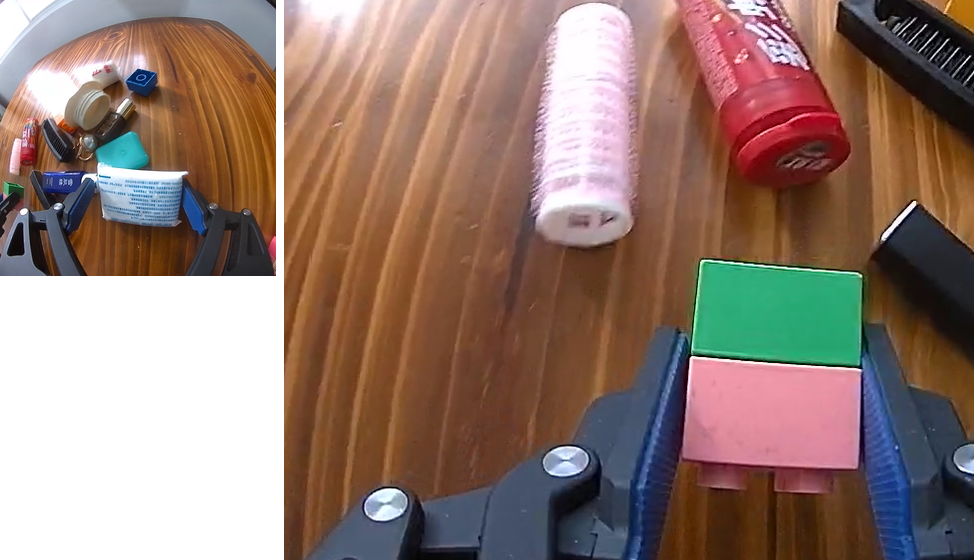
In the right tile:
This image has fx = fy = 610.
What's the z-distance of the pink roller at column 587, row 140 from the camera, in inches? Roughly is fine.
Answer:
6
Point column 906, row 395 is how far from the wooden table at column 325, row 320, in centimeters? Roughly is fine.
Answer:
16
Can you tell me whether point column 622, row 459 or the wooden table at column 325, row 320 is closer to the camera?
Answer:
point column 622, row 459
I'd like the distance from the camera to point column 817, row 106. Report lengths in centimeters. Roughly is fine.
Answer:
16
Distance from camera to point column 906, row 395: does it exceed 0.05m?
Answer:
Yes
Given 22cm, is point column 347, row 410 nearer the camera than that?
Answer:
Yes
